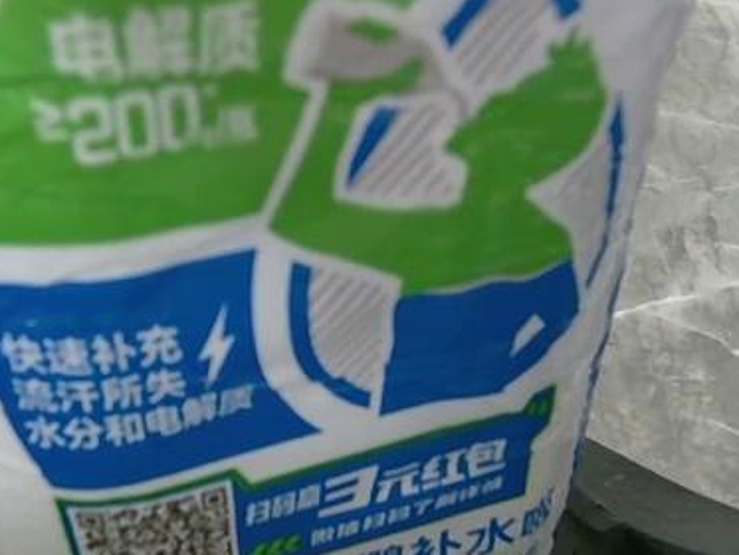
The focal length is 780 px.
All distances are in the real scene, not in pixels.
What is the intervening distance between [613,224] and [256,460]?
0.110 ft

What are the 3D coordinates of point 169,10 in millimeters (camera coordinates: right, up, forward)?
(-12, 15, 44)

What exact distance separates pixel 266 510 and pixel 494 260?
26 mm

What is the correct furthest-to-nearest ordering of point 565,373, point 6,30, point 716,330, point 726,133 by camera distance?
point 726,133, point 716,330, point 565,373, point 6,30

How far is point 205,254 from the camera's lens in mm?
51

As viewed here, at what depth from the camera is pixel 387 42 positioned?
0.159 feet

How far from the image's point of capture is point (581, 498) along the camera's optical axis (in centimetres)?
8.6

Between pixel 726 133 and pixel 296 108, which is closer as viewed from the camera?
pixel 296 108

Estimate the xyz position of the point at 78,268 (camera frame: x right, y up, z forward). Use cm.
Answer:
(-1.9, 0.1, 4.9)

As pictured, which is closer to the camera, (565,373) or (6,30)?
(6,30)

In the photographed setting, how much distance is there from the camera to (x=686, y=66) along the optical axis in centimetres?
29.7

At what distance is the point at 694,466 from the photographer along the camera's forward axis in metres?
0.247

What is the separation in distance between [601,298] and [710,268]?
222 mm

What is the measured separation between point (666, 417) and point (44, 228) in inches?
9.47

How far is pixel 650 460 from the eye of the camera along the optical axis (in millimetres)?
250

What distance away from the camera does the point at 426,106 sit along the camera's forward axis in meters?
0.051

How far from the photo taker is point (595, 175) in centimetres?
5.9

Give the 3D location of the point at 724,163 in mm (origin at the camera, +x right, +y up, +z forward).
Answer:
(123, 40, 280)

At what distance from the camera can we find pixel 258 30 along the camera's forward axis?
0.046 m

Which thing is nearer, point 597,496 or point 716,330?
point 597,496

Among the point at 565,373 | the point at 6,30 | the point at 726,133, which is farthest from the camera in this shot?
the point at 726,133

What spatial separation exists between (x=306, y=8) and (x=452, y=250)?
0.066ft
